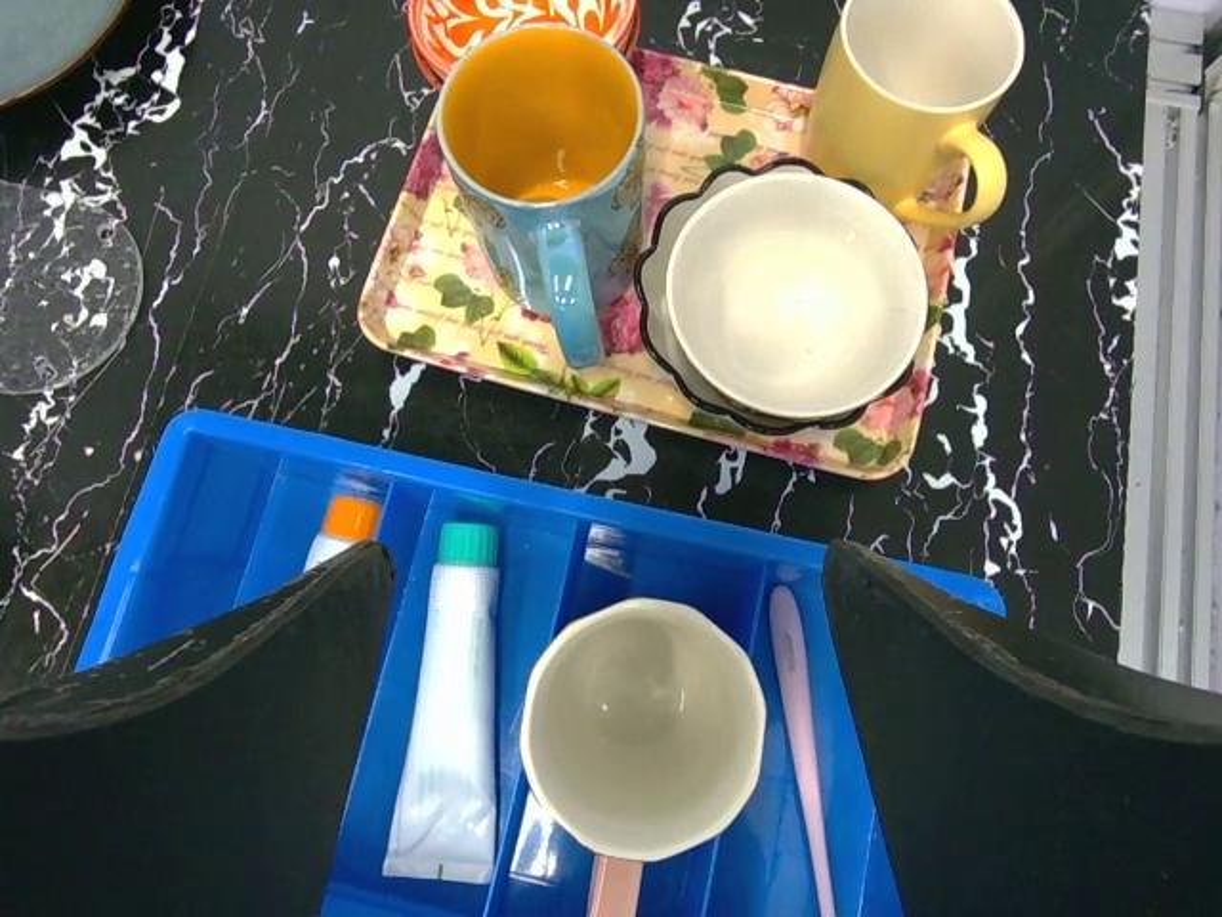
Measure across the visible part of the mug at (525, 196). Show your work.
True size ≈ 7.4 cm
Edges: (461, 195), (640, 198)
Apparent size = √((640 − 461)² + (198 − 195)²) = 179 px
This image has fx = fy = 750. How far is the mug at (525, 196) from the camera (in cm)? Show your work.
Depth = focal length × true size ÷ apparent size = 750 × 7.4 ÷ 179 = 31.0 cm
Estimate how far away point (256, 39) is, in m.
0.449
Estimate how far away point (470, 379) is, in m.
0.400
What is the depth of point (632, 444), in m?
0.392
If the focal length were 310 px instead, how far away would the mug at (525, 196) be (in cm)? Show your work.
Depth = focal length × true size ÷ apparent size = 310 × 7.4 ÷ 179 = 12.8 cm
